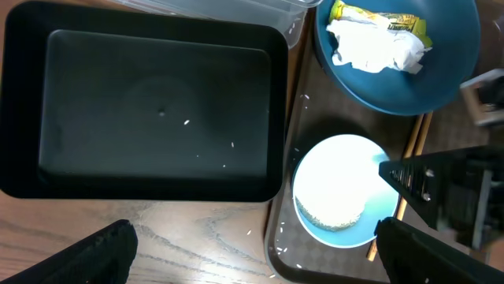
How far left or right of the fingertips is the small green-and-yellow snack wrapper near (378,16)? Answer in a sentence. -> The side-to-side move that centers the gripper on the small green-and-yellow snack wrapper near (378,16) is 15.1 cm to the right.
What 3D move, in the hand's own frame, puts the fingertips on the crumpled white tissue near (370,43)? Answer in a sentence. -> It's 13.4 cm to the right, 4.5 cm up and 24.2 cm forward in the gripper's frame.
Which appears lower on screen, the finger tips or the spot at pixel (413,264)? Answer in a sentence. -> In the image, the spot at pixel (413,264) appears lower than the finger tips.
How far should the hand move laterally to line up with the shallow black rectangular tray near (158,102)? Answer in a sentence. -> The left-right offset of the shallow black rectangular tray near (158,102) with respect to the end effector is 10.9 cm to the left.
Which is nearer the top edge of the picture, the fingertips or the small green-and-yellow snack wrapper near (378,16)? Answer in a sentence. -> The small green-and-yellow snack wrapper near (378,16) is closer to the top edge than the fingertips.
